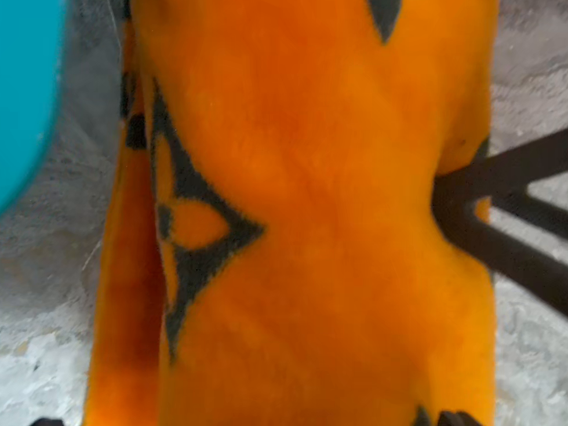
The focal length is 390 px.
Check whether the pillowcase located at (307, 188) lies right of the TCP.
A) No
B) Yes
B) Yes
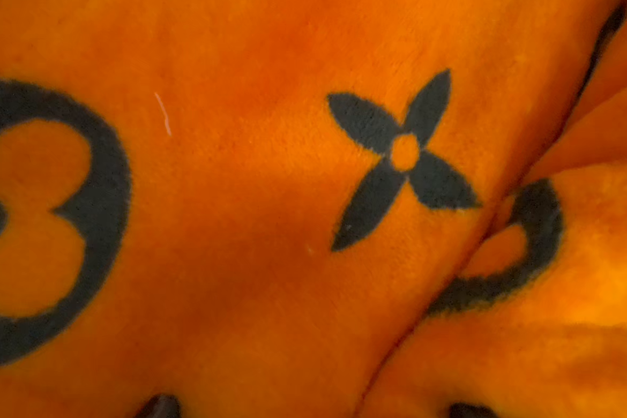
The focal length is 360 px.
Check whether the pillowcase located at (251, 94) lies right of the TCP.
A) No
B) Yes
A) No
